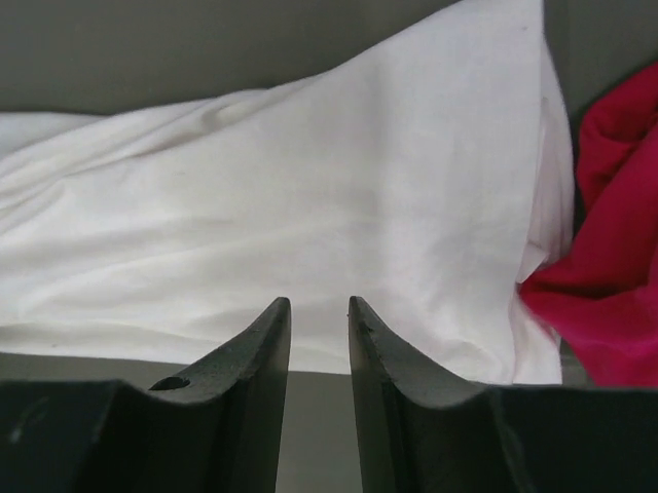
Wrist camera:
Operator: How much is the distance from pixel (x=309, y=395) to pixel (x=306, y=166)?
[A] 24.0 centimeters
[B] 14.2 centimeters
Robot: B
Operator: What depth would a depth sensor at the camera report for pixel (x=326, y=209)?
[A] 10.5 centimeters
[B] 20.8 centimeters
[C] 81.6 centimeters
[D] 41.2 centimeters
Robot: B
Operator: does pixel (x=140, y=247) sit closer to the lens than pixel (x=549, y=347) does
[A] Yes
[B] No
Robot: B
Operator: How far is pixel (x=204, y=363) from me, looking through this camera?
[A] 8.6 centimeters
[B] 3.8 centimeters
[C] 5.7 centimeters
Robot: A
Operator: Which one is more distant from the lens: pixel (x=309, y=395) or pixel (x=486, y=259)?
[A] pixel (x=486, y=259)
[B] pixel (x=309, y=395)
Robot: B
